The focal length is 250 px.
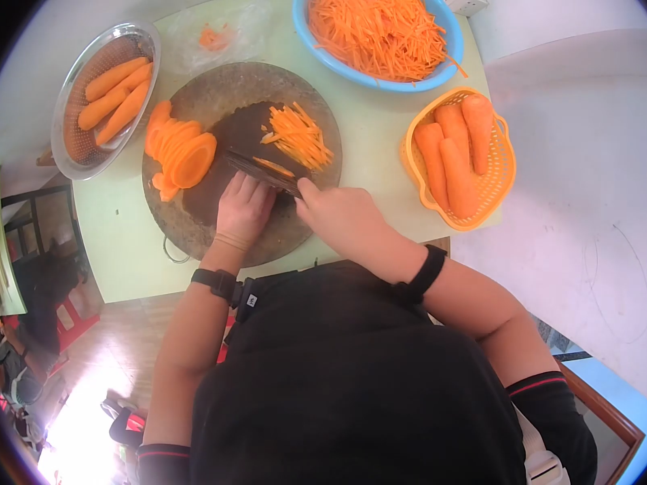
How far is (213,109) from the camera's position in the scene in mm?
328

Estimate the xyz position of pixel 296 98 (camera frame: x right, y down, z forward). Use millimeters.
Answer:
(-46, -224, 342)

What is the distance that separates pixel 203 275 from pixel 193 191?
14.2 cm

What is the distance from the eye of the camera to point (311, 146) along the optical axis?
35.5 centimetres

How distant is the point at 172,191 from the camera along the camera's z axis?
341mm

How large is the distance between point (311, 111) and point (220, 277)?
0.919 feet

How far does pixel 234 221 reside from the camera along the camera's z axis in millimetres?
323

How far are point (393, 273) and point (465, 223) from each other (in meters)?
0.233

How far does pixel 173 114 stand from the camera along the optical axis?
0.315m

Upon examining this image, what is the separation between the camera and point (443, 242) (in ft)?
4.248

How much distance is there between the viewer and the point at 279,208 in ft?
1.265

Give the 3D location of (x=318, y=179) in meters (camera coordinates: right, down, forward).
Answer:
(-0.008, -0.098, 0.382)

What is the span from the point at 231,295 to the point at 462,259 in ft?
3.835

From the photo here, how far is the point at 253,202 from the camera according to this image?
0.318 meters

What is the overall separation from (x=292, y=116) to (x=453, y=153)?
0.887 ft

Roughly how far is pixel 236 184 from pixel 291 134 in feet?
0.366

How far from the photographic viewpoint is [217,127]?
338 millimetres

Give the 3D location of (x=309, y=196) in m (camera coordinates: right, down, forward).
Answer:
(-0.016, -0.053, 0.285)
